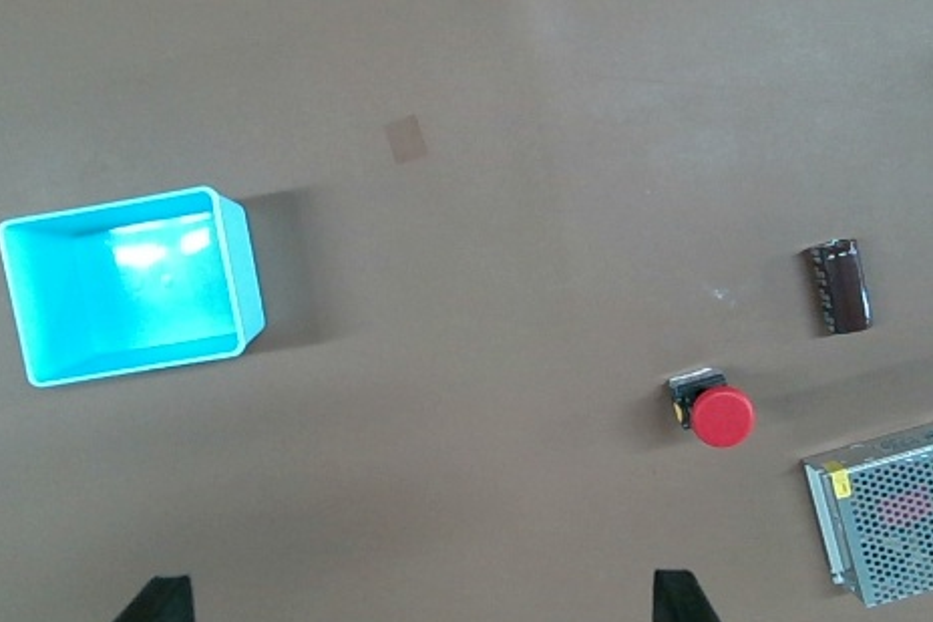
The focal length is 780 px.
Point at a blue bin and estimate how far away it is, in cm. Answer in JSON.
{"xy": [123, 286], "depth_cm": 56.5}
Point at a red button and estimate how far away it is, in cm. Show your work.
Pixel: (722, 417)
Opposite edges: (696, 399), (749, 434)
Size in the image = √((749 − 696)² + (434 − 399)²) = 64 px
True size ≈ 4.0 cm
Depth = focal length × true size ÷ size in the image = 780 × 4.0 ÷ 64 = 48.8 cm
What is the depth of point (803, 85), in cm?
53.9
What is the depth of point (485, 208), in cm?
55.3
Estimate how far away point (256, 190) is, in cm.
55.7
